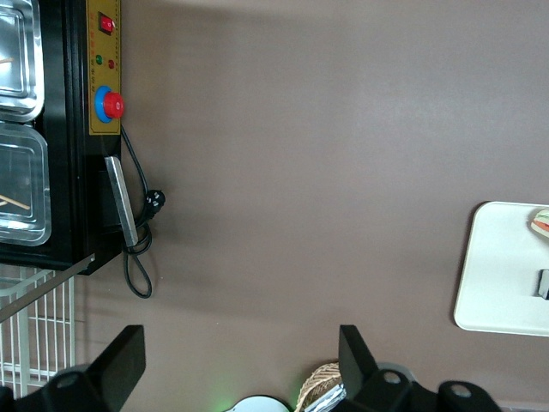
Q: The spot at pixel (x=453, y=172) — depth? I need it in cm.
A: 57.0cm
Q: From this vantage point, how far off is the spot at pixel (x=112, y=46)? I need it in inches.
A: 20.4in
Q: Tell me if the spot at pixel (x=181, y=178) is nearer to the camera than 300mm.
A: no
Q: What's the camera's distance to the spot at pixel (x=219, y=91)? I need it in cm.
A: 56.2cm
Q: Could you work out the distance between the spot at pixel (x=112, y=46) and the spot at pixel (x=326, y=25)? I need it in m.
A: 0.339m
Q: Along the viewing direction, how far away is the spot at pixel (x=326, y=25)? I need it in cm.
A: 53.2cm
